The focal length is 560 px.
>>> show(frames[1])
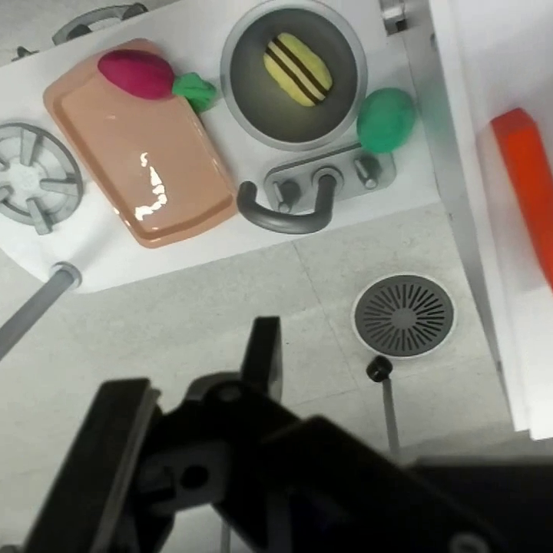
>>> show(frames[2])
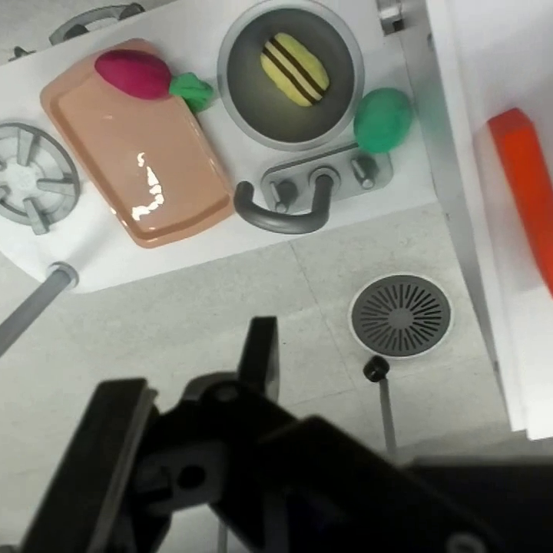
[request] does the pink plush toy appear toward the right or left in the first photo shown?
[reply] Left
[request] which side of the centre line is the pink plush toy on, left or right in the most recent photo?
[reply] Left
